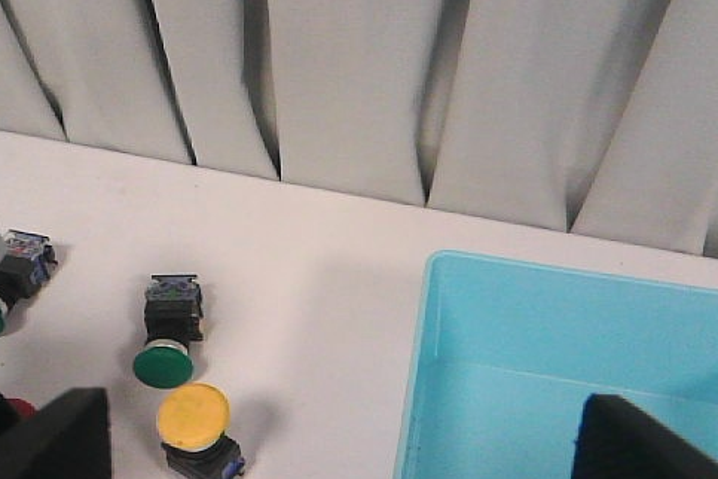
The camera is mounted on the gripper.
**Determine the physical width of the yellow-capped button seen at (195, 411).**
around 4 centimetres

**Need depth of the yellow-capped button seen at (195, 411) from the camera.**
around 39 centimetres

